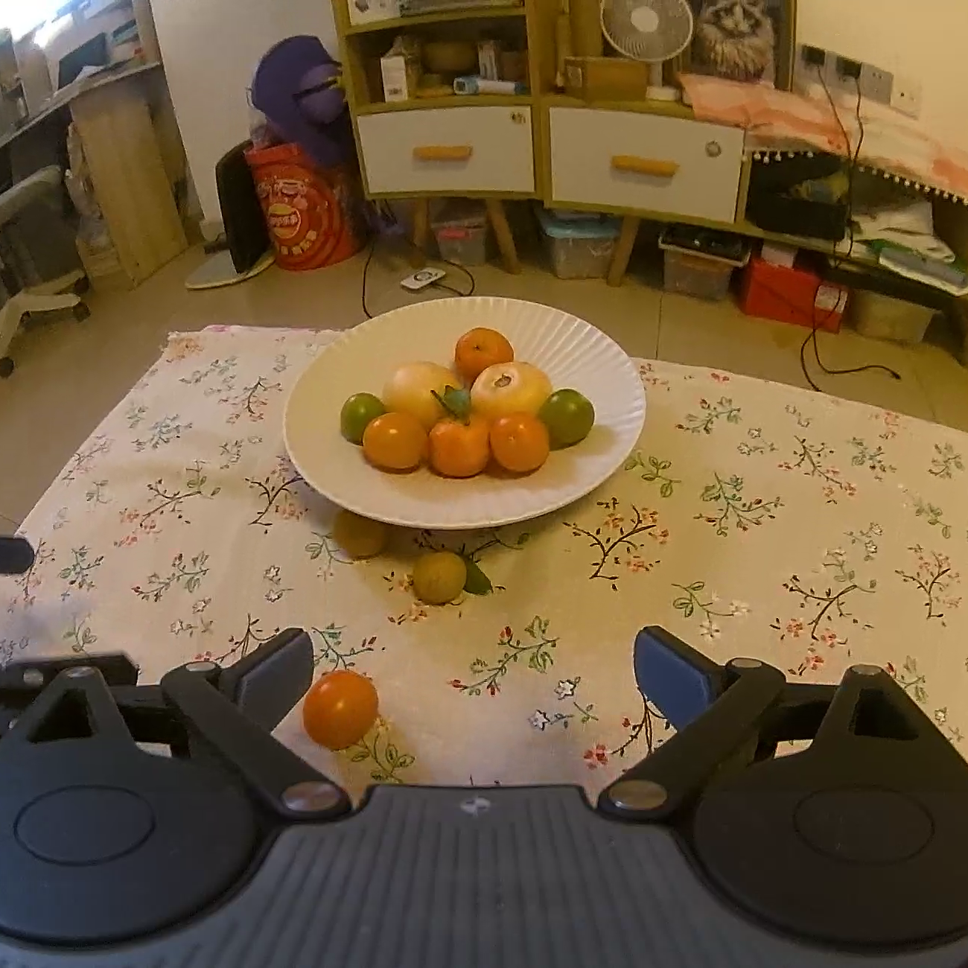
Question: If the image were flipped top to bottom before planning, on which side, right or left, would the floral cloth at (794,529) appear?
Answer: right

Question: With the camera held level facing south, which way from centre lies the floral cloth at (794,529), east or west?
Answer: west

